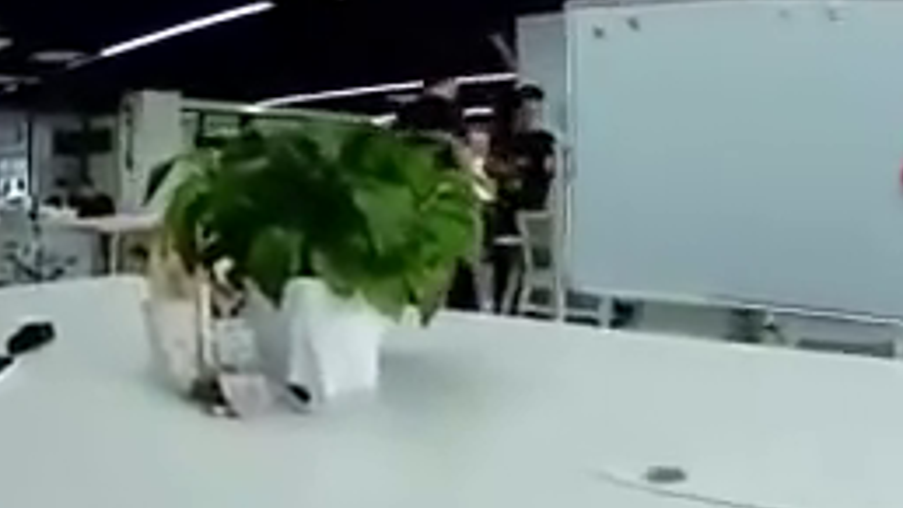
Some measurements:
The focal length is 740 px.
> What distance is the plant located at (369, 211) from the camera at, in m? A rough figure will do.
That's 0.71 m.
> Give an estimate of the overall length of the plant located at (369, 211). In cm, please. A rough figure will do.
Somewhere around 35 cm.
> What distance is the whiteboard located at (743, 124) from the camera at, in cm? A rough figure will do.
It's roughly 122 cm from the lens.
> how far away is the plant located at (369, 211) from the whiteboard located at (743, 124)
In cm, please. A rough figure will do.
About 89 cm, straight-line.
